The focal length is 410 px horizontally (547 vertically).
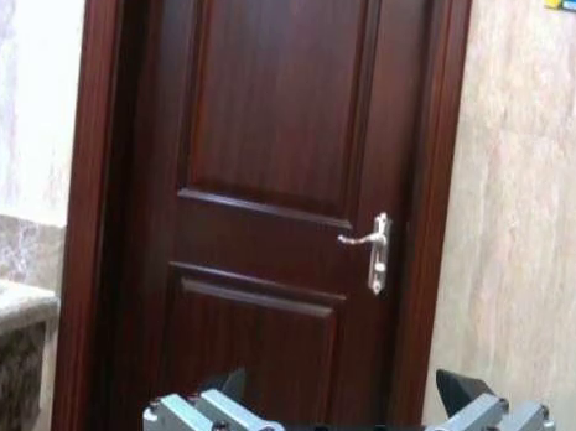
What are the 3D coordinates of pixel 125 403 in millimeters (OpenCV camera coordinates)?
(-406, 355, 1031)

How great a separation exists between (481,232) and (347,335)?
1.168 feet

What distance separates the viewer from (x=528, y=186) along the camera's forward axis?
84.0 cm

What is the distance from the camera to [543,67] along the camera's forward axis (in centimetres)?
84.4

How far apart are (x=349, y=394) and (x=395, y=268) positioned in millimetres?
258

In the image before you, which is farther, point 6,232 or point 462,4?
point 6,232

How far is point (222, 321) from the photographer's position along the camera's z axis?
1.012m

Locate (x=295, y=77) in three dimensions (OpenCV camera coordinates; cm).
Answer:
(1.9, -25.0, 100.0)

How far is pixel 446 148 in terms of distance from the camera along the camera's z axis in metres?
0.844

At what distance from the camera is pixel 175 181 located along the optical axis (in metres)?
1.030

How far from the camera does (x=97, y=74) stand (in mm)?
931

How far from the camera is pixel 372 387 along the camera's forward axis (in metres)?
0.953

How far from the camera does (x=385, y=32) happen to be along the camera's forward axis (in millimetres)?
975

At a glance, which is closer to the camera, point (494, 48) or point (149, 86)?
point (494, 48)

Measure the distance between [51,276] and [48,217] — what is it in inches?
3.96

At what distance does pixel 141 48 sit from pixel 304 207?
1.594 feet

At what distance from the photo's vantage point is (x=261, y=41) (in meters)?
1.010

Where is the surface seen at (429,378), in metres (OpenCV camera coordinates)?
(0.304, 0.264, 0.840)

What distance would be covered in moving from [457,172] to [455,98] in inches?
4.65

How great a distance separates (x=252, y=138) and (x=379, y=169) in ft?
1.035

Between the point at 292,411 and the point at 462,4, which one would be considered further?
the point at 292,411
